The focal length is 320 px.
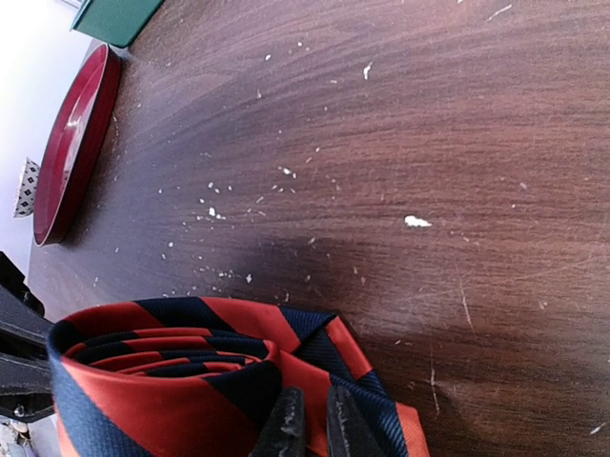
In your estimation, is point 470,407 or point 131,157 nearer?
point 470,407

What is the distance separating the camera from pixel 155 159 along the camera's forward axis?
8.30 inches

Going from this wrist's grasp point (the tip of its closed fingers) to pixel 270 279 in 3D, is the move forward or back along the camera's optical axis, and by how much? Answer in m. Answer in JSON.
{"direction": "forward", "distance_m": 0.042}

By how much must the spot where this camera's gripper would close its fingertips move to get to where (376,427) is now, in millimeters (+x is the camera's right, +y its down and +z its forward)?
(19, 7, -7)

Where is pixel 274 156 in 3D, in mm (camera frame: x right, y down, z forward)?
(-16, -32, 145)

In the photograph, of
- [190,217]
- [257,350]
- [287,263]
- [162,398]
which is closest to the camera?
[162,398]

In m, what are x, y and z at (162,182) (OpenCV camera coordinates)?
(-0.098, -0.029, 0.199)

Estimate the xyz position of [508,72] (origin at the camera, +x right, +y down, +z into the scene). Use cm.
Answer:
(7.2, -5.5, 9.2)

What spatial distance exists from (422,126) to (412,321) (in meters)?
0.069

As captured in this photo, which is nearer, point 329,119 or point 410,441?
point 410,441

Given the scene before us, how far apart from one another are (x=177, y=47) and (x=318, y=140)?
0.199m

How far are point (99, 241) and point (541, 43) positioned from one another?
0.333 meters

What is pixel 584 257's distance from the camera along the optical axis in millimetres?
72

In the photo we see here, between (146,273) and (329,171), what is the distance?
0.141 metres

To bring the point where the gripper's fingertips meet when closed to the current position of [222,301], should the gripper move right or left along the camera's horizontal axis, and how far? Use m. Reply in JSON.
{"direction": "left", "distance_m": 0.036}

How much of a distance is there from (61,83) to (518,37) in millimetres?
851

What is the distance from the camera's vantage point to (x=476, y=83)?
9.9 centimetres

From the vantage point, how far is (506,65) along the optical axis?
9.3 centimetres

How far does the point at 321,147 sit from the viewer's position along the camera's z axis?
0.432 ft

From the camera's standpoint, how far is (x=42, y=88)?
0.517 m

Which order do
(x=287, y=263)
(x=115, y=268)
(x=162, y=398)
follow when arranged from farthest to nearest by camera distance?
(x=115, y=268) > (x=287, y=263) > (x=162, y=398)

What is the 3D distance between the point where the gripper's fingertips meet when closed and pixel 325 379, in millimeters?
8

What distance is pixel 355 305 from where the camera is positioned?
111 mm

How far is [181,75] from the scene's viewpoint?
21.8cm

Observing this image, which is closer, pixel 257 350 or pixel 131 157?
pixel 257 350

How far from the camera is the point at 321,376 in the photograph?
0.095 m

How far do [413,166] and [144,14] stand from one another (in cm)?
38.7
